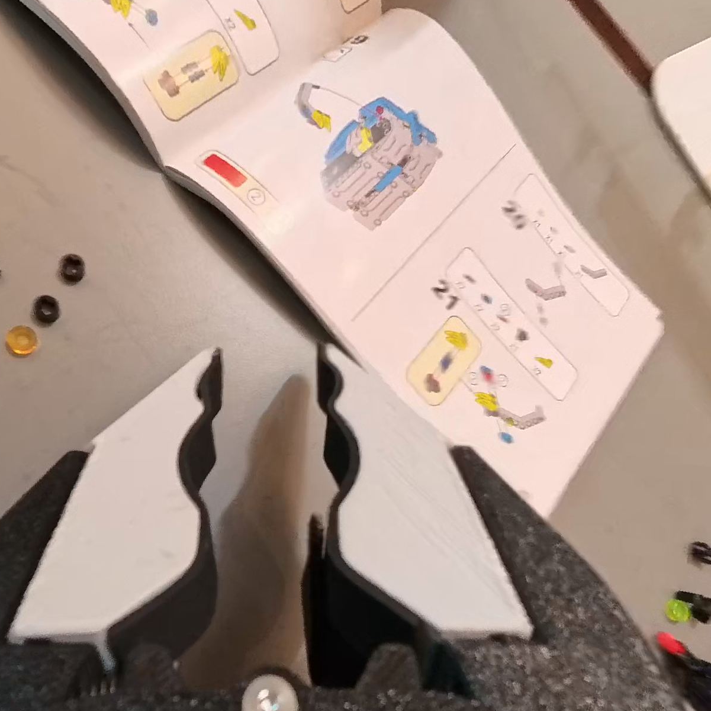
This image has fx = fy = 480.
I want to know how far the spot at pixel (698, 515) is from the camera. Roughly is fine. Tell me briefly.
Seen from the camera, the spot at pixel (698, 515) lies at a depth of 22 cm.
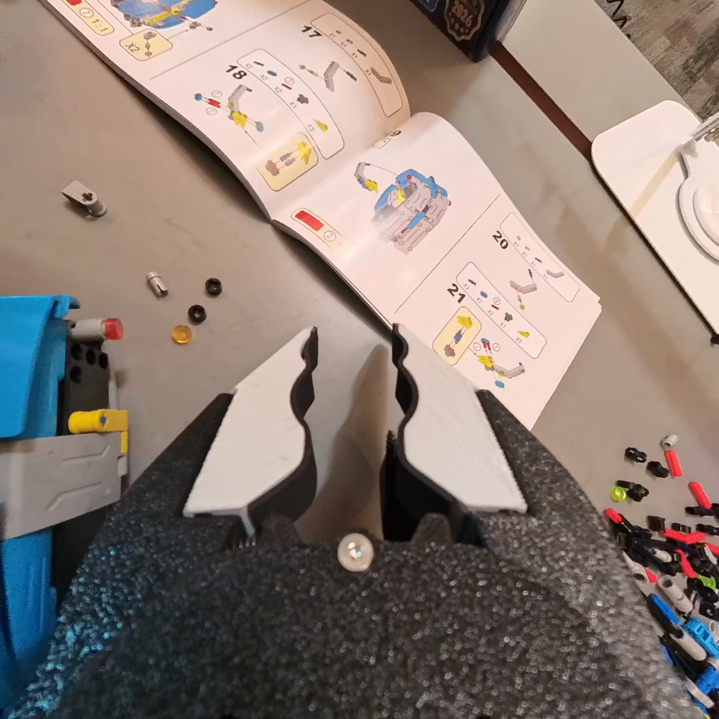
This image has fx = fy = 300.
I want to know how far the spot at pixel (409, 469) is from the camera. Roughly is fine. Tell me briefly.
Seen from the camera, the spot at pixel (409, 469) lies at a depth of 7 cm.
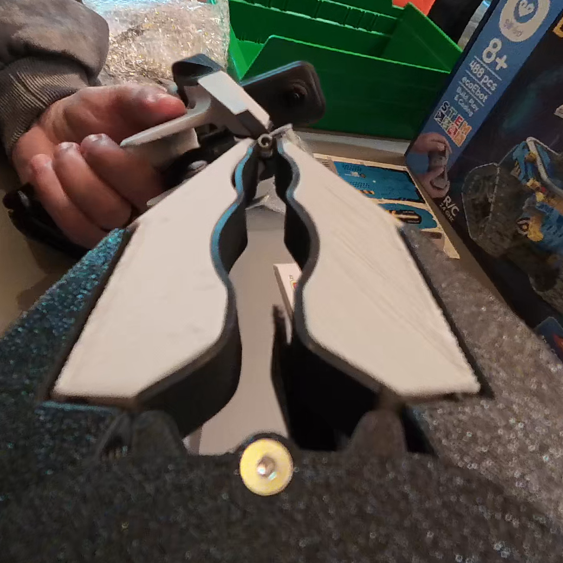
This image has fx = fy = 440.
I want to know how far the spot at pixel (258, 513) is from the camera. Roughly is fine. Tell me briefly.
Seen from the camera, the spot at pixel (258, 513) lies at a depth of 6 cm.
